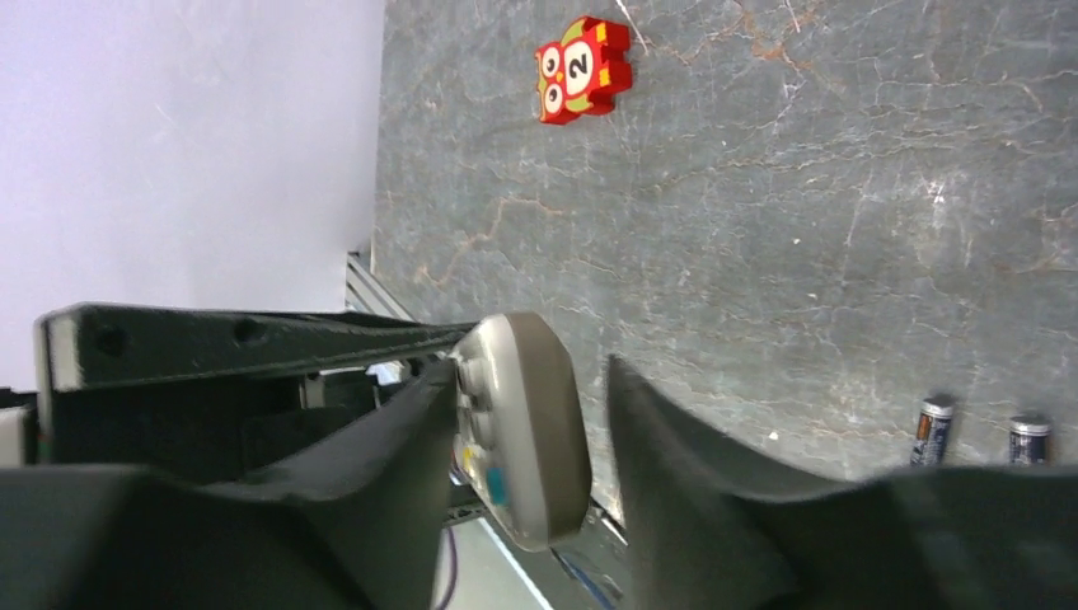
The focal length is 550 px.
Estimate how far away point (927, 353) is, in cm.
21.6
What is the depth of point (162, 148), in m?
0.586
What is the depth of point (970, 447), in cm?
20.7
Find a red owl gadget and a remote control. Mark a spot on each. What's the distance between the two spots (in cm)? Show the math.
Red owl gadget: at (585, 70), depth: about 32.5 cm
Remote control: at (521, 444), depth: about 10.9 cm
Gap in the image plane: about 17.0 cm
Depth gap = 32.5 - 10.9 = 21.6 cm
Total distance = sqrt(gap in the image plane^2 + depth gap^2) = sqrt(17.0^2 + 21.6^2) = 27.5 cm
